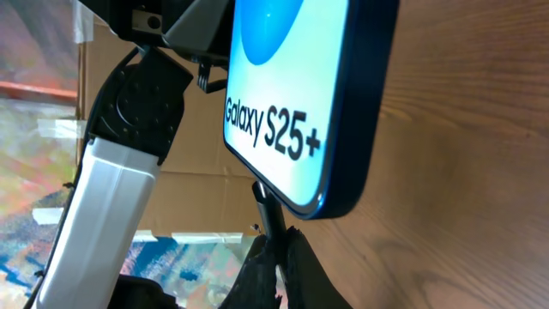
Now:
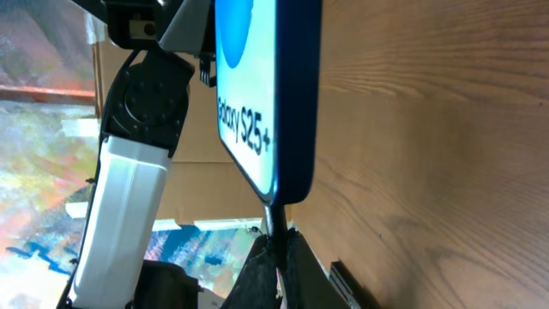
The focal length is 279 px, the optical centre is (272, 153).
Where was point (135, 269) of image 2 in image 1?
[109, 283]
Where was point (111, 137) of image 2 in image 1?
[97, 139]
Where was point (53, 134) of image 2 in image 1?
[27, 133]
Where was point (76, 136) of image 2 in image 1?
[52, 137]
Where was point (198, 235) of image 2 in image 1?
[175, 248]
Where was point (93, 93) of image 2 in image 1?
[74, 94]
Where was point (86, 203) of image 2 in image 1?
[59, 209]
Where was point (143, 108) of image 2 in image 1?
[135, 112]
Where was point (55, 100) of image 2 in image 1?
[32, 98]
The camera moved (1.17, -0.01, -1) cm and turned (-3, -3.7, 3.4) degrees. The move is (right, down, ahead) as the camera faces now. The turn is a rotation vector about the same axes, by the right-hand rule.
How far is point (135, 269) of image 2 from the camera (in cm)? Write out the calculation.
Match in image 1: (109, 283)
Lens distortion: small
Corrected for the turn = (109, 283) rotated by (3, 3.7, -3.4) degrees = (143, 270)
Disparity in x = 143 - 135 = 8 px, too small to triangulate
Depth ≈ 26.3 cm
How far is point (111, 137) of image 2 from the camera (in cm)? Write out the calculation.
Match in image 1: (97, 139)
Lens distortion: small
Corrected for the turn = (97, 139) rotated by (3, 3.7, -3.4) degrees = (120, 135)
Disparity in x = 120 - 111 = 9 px, too small to triangulate
Depth ≈ 21.9 cm
